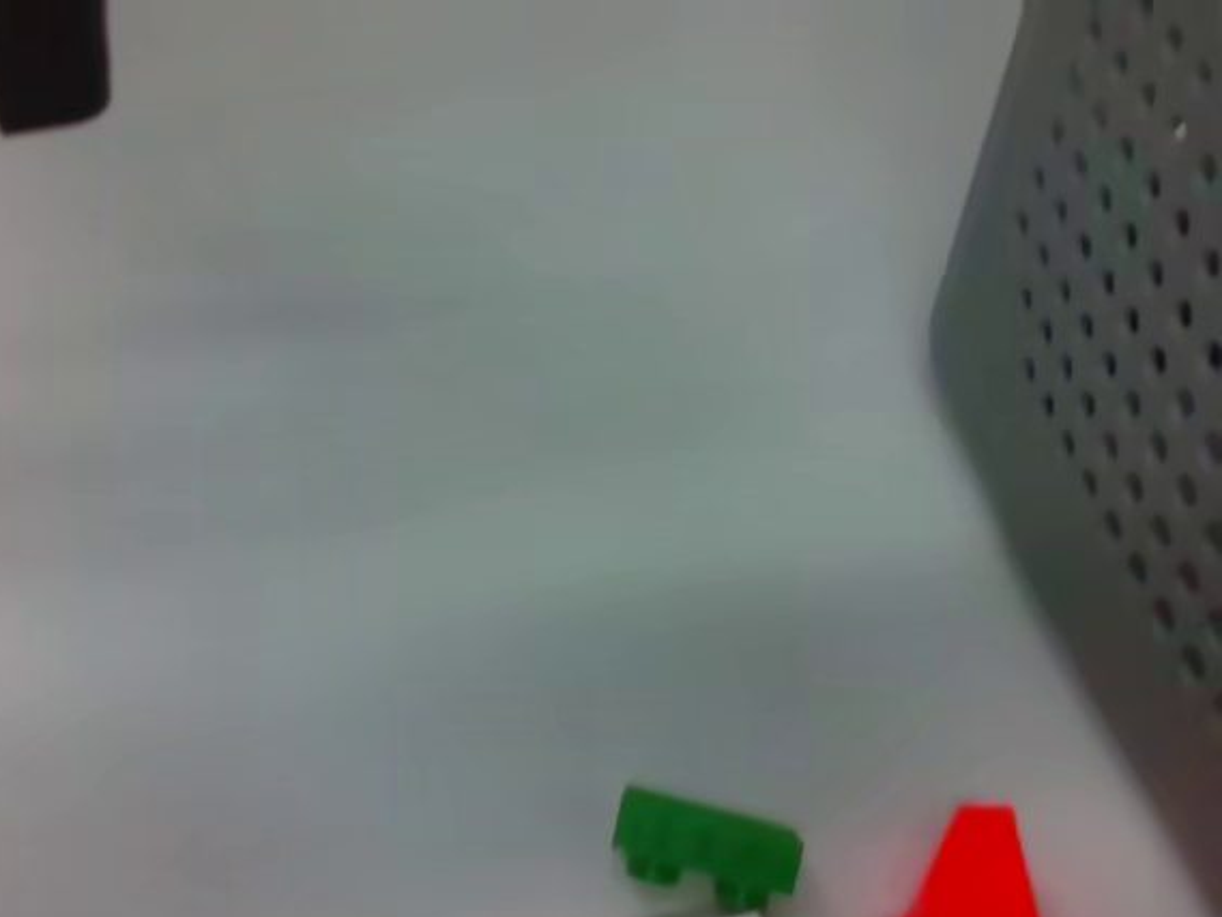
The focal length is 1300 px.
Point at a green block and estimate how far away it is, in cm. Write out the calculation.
Location: (707, 845)
Endpoints: (614, 827), (798, 880)
Span in the image = sqrt((798 - 614)^2 + (880 - 827)^2) = 191 px
Actual span: about 3.2 cm
Distance = focal length * actual span / span in the image = 1300 * 3.2 / 191 = 21.8 cm
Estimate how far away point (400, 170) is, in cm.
36.3
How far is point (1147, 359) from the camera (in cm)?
21.9
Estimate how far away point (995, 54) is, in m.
0.417
